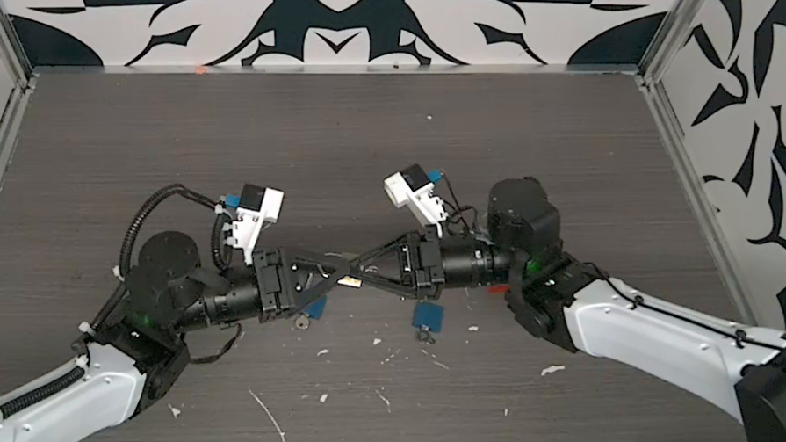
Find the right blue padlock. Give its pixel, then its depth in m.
(429, 317), 0.941 m
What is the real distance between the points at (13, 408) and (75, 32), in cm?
84.4
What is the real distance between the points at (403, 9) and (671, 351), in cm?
78.2
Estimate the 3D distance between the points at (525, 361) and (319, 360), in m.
0.277
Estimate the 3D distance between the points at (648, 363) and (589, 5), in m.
0.792
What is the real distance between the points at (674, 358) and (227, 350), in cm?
42.3
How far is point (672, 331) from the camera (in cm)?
54.4
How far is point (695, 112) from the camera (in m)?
1.160
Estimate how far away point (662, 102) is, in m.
1.274
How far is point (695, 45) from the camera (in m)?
1.178
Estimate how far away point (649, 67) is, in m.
1.272
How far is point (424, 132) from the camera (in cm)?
116.3
